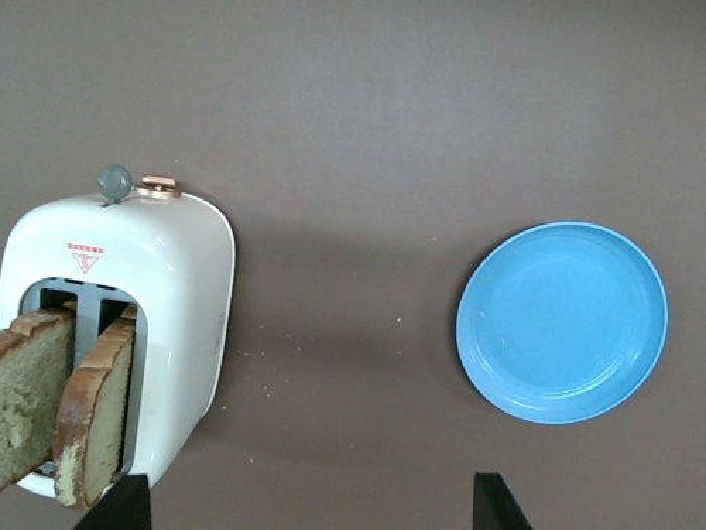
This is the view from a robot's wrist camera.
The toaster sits 36.1 centimeters from the camera.
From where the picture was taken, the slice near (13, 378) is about 32.8 centimeters away.
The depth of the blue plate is 52.9 centimeters.
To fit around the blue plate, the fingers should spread 19.7 centimeters.
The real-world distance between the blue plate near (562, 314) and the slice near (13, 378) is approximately 45.7 centimeters.
